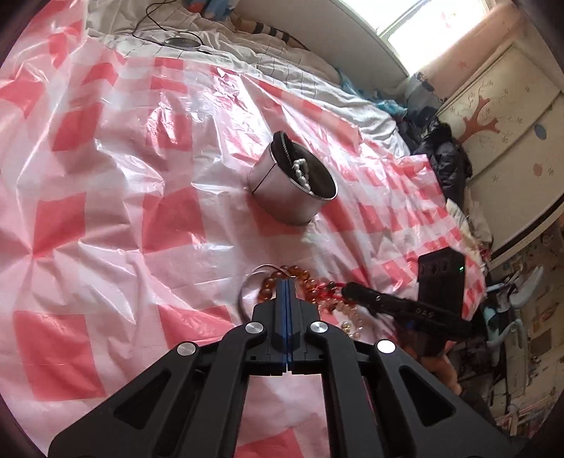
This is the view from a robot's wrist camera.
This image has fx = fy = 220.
The real-world width of the round metal tin is close to nine centimetres.
From the viewpoint of this photo, the round metal tin is twenty-two centimetres away.
The range from the camera to the white quilt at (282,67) is fifty-eight centimetres.
